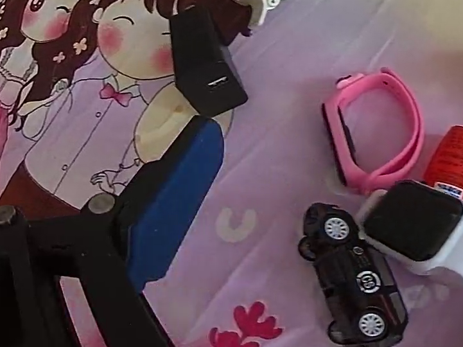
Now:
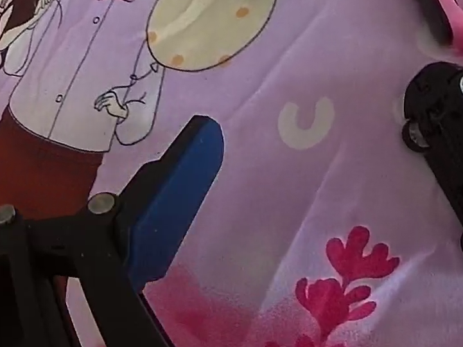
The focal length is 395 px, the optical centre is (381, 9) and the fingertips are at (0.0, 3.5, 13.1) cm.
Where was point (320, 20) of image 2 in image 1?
[257, 151]
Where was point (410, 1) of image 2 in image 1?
[326, 146]
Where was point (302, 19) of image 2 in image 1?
[245, 147]
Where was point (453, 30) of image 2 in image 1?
[346, 177]
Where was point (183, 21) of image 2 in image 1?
[161, 131]
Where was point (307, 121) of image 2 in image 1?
[236, 223]
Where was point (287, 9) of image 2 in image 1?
[236, 138]
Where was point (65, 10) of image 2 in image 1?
[74, 99]
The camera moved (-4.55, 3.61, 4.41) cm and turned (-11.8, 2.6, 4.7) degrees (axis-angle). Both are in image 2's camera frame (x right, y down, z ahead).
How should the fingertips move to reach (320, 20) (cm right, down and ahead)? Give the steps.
Match in image 1: (257, 151)
Lens distortion: too large to triangulate
Estimated depth ≈ 15.9 cm
Right of the camera = (x − centre x) × depth ÷ focal length = (320 − 381) × 15.9 ÷ 395 = -2.5 cm
Down from the camera = (y − centre y) × depth ÷ focal length = (20 − 9) × 15.9 ÷ 395 = 0.4 cm
From the fingertips = (right, down, depth) − fingertips = (-2.5, 0.4, 15.9) − (0.0, 3.5, 13.1) = (-2.5, -3.1, 2.8) cm
Between the fingers? no
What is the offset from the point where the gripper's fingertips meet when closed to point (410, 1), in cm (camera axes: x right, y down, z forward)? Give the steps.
Match in image 1: (326, 146)
Lens distortion: small
Corrected for the turn = (326, 146) rotated by (11.8, -2.6, -4.7) degrees = (318, 65)
Shift in x = 318 − 410 = -92 px
Pixels from centre = 318 − 381 = -63 px
Depth = (focal length × move right − pixels from centre × move ahead) ÷ shift = (395 × (-4.55) − (-63) × 4.41) ÷ (-92) = (-1797.25 − (-277.83)) ÷ (-92) = -1519.42 ÷ (-92) = 16.5 cm
Right of the camera = (x − centre x) × depth ÷ focal length = (410 − 381) × 16.5 ÷ 395 = 1.2 cm
Down from the camera = (y − centre y) × depth ÷ focal length = (1 − 9) × 16.5 ÷ 395 = -0.3 cm
From the fingertips = (right, down, depth) − fingertips = (1.2, -0.3, 16.5) − (0.0, 3.5, 13.1) = (1.2, -3.8, 3.4) cm
Between the fingers? no
